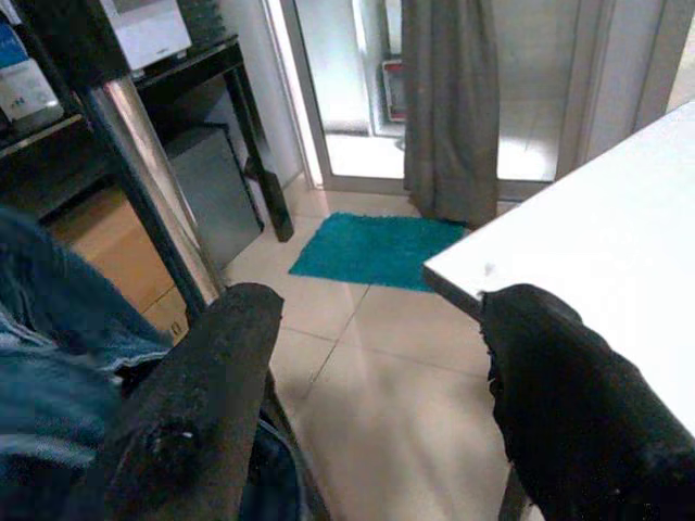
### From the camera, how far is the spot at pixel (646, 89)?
115.0 centimeters

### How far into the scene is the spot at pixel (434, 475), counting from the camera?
86.4 centimeters

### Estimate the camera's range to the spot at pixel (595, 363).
6.7 centimeters

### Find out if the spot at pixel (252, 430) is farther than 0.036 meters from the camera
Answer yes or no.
yes

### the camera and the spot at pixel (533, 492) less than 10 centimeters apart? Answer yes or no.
yes

